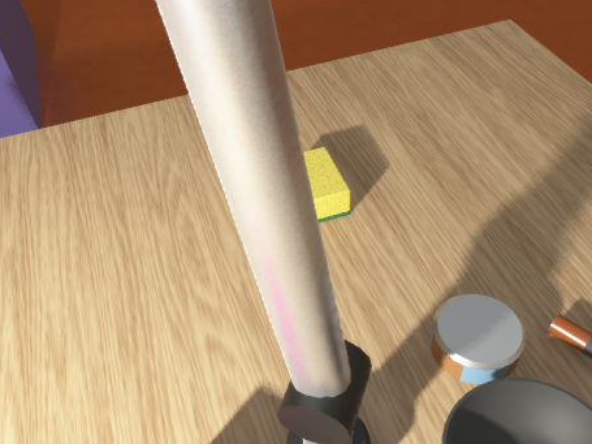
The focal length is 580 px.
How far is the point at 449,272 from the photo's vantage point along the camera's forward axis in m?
0.628

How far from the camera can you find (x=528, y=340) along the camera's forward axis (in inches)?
22.14

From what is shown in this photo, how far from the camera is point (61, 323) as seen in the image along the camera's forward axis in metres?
0.613

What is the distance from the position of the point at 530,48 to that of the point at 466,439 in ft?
2.240

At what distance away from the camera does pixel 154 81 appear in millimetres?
2278

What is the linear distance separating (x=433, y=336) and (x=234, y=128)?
36.8 centimetres

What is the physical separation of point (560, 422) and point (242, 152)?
0.393 metres

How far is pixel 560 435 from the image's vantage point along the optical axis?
1.574 feet

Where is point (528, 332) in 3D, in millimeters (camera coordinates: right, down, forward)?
(230, 109, 569)

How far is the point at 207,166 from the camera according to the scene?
780mm

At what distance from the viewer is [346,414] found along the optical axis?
0.378 m

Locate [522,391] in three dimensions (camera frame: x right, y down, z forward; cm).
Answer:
(19.3, 14.4, 48.9)

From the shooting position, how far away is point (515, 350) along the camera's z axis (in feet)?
1.692

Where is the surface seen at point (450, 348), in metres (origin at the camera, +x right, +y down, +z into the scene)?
(0.140, 0.114, 0.522)

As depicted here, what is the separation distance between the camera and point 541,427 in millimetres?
488
